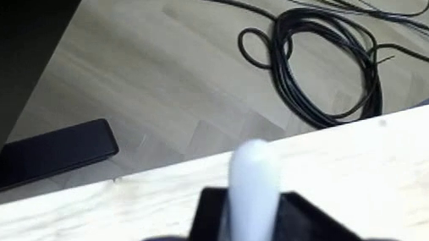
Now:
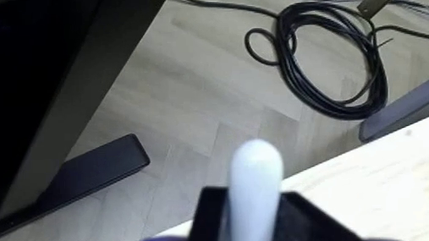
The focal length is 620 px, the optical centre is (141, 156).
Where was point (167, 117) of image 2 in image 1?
[144, 107]
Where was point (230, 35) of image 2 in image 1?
[223, 31]
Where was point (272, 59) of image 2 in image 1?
[265, 62]
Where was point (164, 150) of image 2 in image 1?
[136, 141]
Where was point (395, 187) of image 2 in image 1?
[359, 181]
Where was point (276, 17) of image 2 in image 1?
[274, 19]
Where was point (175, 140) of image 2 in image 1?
[150, 132]
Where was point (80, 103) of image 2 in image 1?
[22, 55]
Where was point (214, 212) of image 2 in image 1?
on the gripper
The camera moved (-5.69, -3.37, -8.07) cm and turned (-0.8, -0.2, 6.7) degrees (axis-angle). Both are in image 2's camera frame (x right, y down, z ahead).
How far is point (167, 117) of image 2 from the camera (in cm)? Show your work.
Match in image 1: (144, 107)
Lens distortion: small
With the camera's turn undone = (144, 107) rotated by (0.8, 0.2, -6.7) degrees = (140, 98)
Disparity in x = 140 − 167 = -27 px
Pixels from centre = 140 − 141 = -1 px
Depth = (focal length × move right − pixels from centre × move ahead) ÷ disparity = (620 × (-5.69) − (-1) × (-8.07)) ÷ (-27) = (-3527.8 − 8.07) ÷ (-27) = -3535.87 ÷ (-27) = 131.0 cm
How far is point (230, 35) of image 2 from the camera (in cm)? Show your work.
Match in image 1: (223, 31)
Lens distortion: small
With the camera's turn undone = (223, 31) rotated by (0.8, 0.2, -6.7) degrees = (210, 13)
Disparity in y = 13 − 35 = -22 px
Pixels from centre = 13 − 156 = -143 px
Depth = (focal length × move down − pixels from centre × move ahead) ÷ disparity = (620 × (-3.37) − (-143) × (-8.07)) ÷ (-22) = (-2089.4 − 1154.01) ÷ (-22) = -3243.41 ÷ (-22) = 147.4 cm
